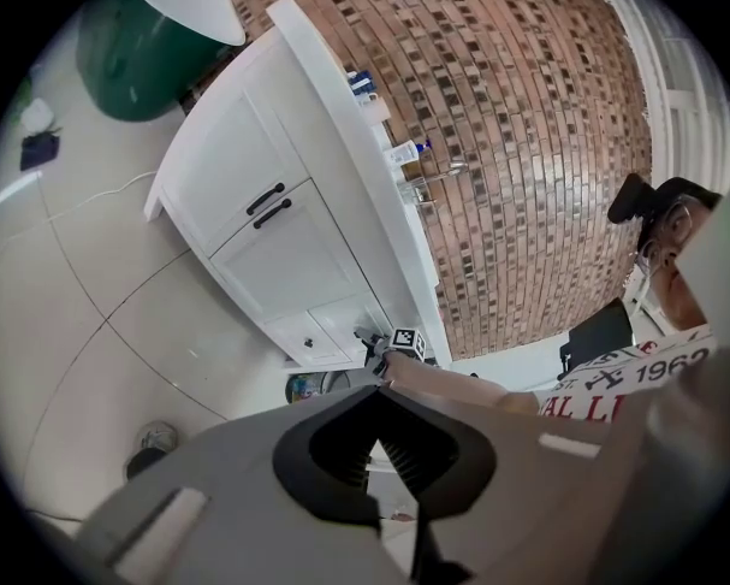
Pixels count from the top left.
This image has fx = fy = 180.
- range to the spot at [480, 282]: 102.6 cm
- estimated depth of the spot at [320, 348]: 70.5 cm
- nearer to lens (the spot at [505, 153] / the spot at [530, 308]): The spot at [505, 153]
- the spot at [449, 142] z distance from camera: 59.4 cm
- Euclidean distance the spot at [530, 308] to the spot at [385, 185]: 151.8 cm
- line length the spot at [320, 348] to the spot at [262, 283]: 34.1 cm
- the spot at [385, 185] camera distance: 29.7 cm
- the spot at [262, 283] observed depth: 51.8 cm
